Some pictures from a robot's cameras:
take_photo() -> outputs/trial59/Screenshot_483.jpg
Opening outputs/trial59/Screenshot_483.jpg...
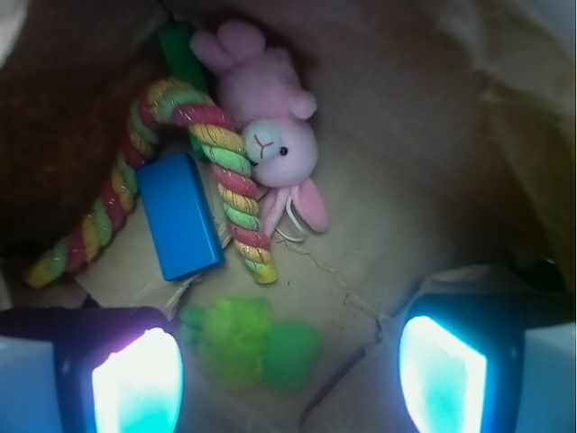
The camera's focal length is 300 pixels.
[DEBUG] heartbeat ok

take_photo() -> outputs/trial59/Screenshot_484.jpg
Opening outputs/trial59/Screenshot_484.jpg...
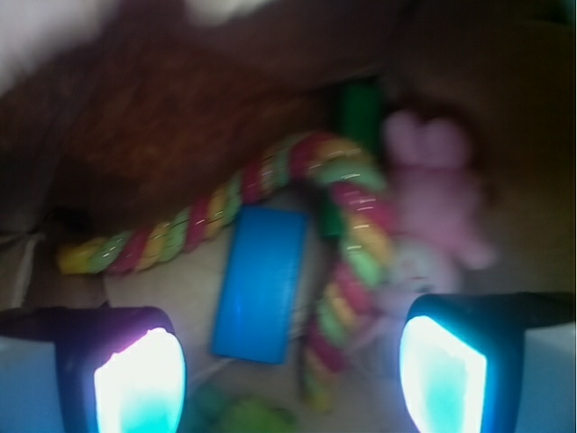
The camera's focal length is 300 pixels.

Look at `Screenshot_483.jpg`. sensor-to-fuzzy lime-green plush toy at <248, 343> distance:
0.149 meters
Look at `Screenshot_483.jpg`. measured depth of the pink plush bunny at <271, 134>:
0.139 meters
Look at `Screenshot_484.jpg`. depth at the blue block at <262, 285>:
0.126 meters
